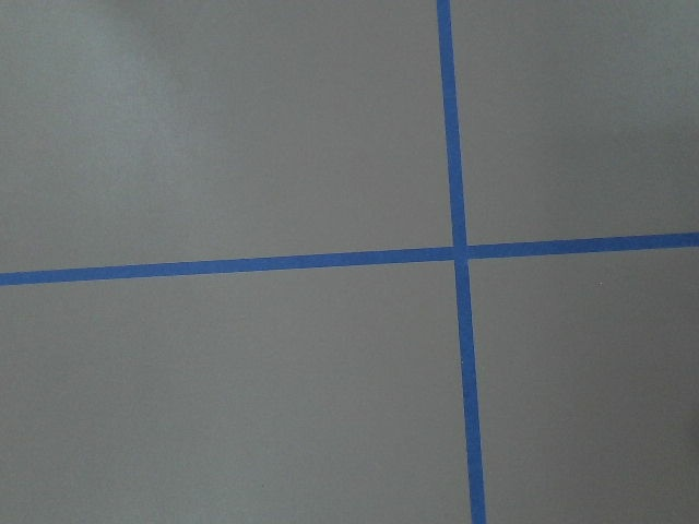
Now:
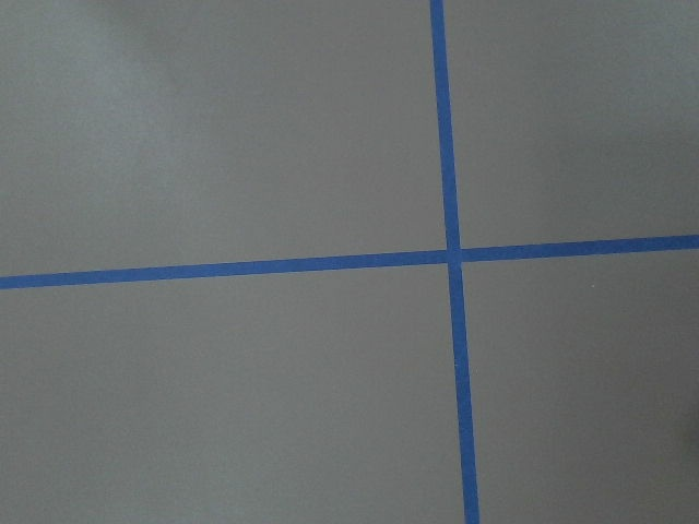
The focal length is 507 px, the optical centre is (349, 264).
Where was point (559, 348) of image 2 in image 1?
[567, 346]
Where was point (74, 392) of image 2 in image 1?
[77, 389]
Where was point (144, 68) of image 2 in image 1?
[149, 64]
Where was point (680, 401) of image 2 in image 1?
[690, 399]
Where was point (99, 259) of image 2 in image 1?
[103, 255]
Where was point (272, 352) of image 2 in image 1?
[277, 349]
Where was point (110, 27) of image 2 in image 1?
[115, 23]
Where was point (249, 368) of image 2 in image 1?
[254, 365]
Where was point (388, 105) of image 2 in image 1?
[394, 101]
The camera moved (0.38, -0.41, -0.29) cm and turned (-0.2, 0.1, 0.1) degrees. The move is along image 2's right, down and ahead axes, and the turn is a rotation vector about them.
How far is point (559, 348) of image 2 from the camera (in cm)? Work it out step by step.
Same point in image 1: (567, 346)
Lens distortion: small
With the camera's turn undone = (567, 346) rotated by (0.2, -0.1, -0.1) degrees = (566, 344)
Shift in x = 566 − 559 = 7 px, too small to triangulate
Estimated depth ≈ 36.6 cm
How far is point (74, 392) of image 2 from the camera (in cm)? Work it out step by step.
Same point in image 1: (77, 389)
Lens distortion: small
With the camera's turn undone = (77, 389) rotated by (0.2, -0.1, -0.1) degrees = (76, 388)
Shift in y = 388 − 392 = -4 px, too small to triangulate
Estimated depth ≈ 40.0 cm
